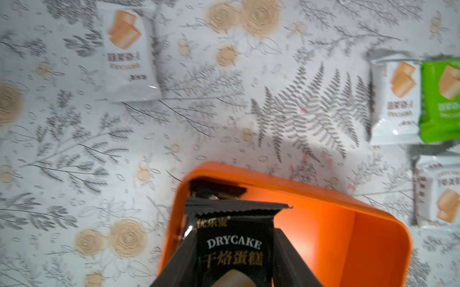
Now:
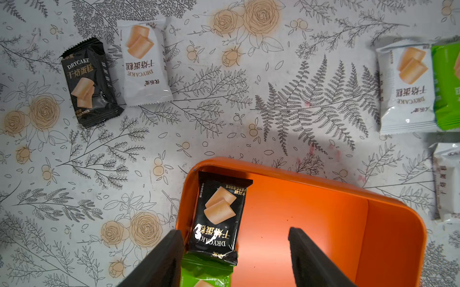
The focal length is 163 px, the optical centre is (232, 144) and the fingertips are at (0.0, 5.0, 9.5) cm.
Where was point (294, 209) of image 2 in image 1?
[286, 218]
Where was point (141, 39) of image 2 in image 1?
[126, 27]
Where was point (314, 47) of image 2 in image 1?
[312, 53]
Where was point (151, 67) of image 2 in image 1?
[138, 60]
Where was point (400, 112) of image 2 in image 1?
[389, 124]
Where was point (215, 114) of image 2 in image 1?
[208, 116]
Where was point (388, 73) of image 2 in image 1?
[381, 85]
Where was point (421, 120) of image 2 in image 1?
[407, 132]
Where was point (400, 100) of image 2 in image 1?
[390, 113]
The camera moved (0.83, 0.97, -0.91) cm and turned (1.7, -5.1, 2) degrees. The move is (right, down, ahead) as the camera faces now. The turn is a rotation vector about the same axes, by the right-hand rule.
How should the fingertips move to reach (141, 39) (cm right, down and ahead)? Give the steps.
In image 1: (126, 27)
Lens distortion: small
Without the rotation = (126, 27) rotated by (-1.7, 5.1, -2) degrees = (144, 43)
Shift in y = 43 - 39 = 4 px, too small to triangulate
Estimated depth ≈ 17.4 cm
Right of the camera ≈ -9.8 cm
Down from the camera ≈ -10.6 cm
Offset = (right, down, depth) - fingertips = (-9.8, -10.6, 17.4) - (0.0, 5.0, 9.5) = (-9.8, -15.6, 7.9) cm
Between the fingers? no
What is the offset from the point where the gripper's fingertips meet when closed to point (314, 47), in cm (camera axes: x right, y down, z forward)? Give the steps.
In image 1: (312, 53)
Lens distortion: small
Without the rotation = (312, 53) rotated by (-1.7, 5.1, -2) degrees = (326, 52)
Shift in x = 326 - 314 = 12 px
Pixels from centre = 326 - 232 = 94 px
Depth = (focal length · move right - pixels from centre · move ahead) / shift = (163 · 0.83 - 94 · (-0.91)) / 12 = (135.29 - (-85.54)) / 12 = 220.83 / 12 = 18.4 cm
Right of the camera ≈ 9.3 cm
Down from the camera ≈ -10.3 cm
Offset = (right, down, depth) - fingertips = (9.3, -10.3, 18.4) - (0.0, 5.0, 9.5) = (9.3, -15.3, 8.9) cm
Between the fingers? no
